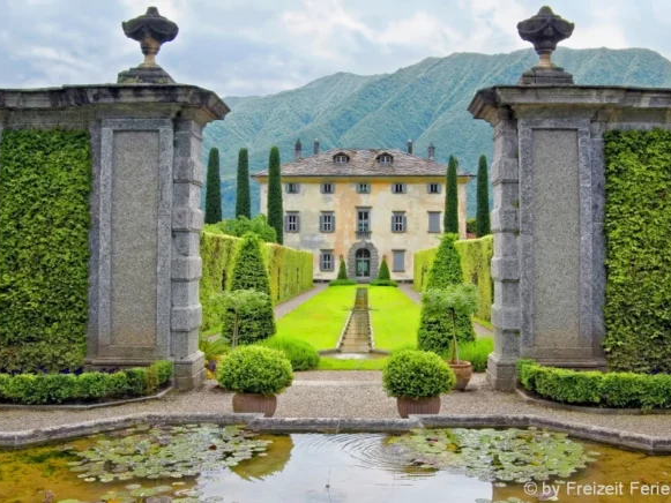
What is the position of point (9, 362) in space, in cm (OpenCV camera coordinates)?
(-485, 166, 1128)

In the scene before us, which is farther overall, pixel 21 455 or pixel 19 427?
pixel 19 427

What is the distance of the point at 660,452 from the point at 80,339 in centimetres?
807

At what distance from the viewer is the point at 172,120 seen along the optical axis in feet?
36.1

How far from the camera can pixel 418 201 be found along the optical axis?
5437 centimetres

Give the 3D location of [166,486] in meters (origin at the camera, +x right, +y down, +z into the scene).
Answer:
(-1.40, 1.96, 6.25)

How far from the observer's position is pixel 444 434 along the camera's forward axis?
802 cm

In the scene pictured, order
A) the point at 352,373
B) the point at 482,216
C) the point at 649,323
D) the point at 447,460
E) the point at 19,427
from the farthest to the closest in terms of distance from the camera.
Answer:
the point at 482,216 > the point at 352,373 > the point at 649,323 > the point at 19,427 > the point at 447,460

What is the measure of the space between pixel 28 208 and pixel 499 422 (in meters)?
7.45

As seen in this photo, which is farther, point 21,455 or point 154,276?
point 154,276

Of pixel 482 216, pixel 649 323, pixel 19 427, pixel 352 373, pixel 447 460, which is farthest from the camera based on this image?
pixel 482 216

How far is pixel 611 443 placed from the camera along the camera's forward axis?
770cm

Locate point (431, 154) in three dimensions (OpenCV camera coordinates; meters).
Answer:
(8.10, -8.23, 62.39)

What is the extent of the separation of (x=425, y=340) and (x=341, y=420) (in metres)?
6.67

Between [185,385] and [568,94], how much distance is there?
708cm

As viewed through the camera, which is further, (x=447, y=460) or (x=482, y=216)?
(x=482, y=216)

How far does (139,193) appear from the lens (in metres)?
11.0

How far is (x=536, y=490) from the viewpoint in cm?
614

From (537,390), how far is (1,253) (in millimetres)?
8062

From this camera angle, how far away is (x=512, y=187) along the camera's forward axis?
11.0m

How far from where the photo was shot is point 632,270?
10731 mm

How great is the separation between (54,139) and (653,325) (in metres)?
9.25

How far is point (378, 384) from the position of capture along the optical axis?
12.3m
